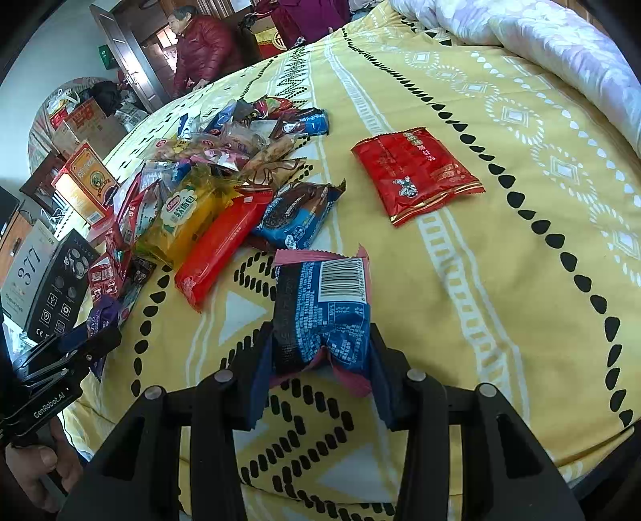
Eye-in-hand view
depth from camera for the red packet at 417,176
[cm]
I'd estimate 16.0 centimetres.

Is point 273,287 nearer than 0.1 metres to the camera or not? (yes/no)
No

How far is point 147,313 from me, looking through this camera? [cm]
It's about 17.8 centimetres away.

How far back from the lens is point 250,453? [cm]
Looks like 9.7 centimetres.

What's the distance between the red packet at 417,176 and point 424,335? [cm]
Best guess: 11.2 centimetres.

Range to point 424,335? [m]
It's about 0.113 metres away.

